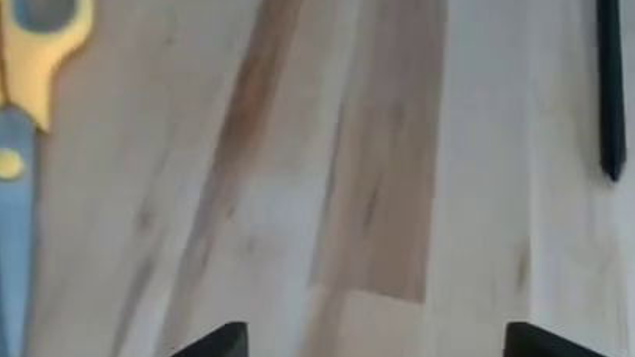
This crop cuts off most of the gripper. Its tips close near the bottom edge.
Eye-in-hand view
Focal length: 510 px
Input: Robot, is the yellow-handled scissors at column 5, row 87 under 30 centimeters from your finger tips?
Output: Yes.
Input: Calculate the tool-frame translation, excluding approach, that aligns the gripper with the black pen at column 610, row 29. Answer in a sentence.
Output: To line the gripper up with the black pen at column 610, row 29 in its own frame, it should move 13.2 centimeters right and 7.3 centimeters up.
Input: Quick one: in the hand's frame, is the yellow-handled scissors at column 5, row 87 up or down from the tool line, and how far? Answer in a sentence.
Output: The up/down move of the end effector in its own frame that lines it up with the yellow-handled scissors at column 5, row 87 is 4.8 centimeters up.
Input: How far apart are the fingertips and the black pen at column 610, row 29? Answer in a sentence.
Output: The black pen at column 610, row 29 sits 24.5 centimeters from the gripper's fingertips.
